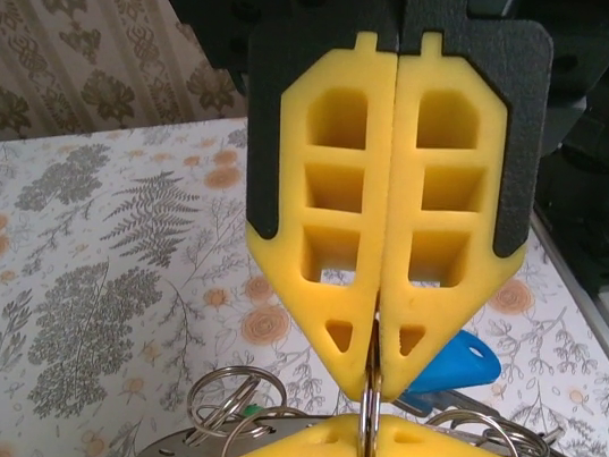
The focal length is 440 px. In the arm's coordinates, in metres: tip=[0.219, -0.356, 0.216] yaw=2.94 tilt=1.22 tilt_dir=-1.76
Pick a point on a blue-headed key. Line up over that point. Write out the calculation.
Blue-headed key: at (454, 367)
Where the gripper would land: (366, 434)
Gap right in the picture ≈ 0.018 m
Gap up in the picture ≈ 0.005 m
Picture right, in the arm's axes = (cos(yaw), sin(yaw)) = (cos(2.94), sin(2.94)) = (-0.980, 0.200)
Picture up, in the arm's axes = (-sin(yaw), cos(yaw)) = (-0.200, -0.980)
Move = gap right × picture right + gap up × picture up = 0.018 × (-0.980, 0.200) + 0.005 × (-0.200, -0.980) = (-0.019, -0.001) m
Goal = tip + move = (0.219, -0.356) + (-0.019, -0.001) = (0.200, -0.357) m
Length of the move = √((-0.019)² + (-0.001)²) = 0.019 m
Already lined up (within 0.02 m)? 0.019 < 0.02, so yes
